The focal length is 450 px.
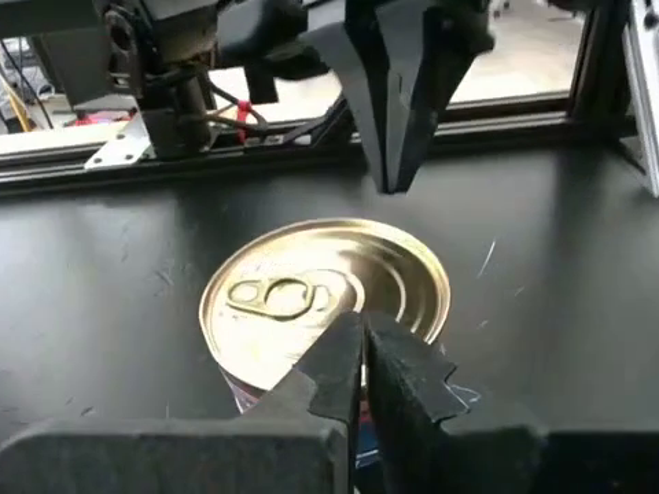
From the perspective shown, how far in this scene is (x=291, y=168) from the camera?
389 millimetres

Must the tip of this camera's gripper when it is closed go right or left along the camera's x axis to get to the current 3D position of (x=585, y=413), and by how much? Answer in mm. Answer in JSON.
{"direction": "right", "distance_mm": 99}

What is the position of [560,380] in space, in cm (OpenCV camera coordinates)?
(10.3, 6.0, 19.9)

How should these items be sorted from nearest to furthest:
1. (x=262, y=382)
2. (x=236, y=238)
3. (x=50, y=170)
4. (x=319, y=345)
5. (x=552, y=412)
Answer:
(x=319, y=345) < (x=262, y=382) < (x=552, y=412) < (x=236, y=238) < (x=50, y=170)

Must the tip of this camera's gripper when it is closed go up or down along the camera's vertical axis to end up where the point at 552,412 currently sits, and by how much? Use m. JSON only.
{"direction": "down", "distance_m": 0.050}

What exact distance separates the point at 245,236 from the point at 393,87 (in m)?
0.162

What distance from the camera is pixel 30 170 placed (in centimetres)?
41.4

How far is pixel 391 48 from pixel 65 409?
9.01 inches

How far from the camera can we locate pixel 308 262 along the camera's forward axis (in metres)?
0.161

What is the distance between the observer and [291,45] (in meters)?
0.237

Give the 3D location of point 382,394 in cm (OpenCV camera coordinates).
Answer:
(1.0, 2.7, 8.2)

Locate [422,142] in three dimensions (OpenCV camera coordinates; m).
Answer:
(0.042, -0.047, 0.201)

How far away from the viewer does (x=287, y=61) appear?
0.252 meters

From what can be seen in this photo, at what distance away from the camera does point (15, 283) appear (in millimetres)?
301

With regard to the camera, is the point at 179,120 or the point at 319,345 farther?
the point at 179,120

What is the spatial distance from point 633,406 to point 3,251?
412 millimetres

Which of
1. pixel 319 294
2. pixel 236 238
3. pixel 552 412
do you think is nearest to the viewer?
pixel 319 294

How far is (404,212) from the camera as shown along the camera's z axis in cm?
31.6

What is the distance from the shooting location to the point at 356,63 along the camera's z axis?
199 mm

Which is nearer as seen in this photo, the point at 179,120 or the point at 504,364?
the point at 504,364

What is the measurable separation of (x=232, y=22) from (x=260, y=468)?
9.64 inches

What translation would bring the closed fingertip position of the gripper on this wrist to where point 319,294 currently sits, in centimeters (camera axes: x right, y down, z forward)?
(-1.2, -0.4, 4.0)

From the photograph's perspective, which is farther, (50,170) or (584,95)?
(50,170)

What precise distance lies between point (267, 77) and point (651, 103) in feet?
0.860

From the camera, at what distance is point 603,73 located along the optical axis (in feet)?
1.136

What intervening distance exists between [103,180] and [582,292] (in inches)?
15.36

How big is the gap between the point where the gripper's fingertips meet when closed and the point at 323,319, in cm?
3.4
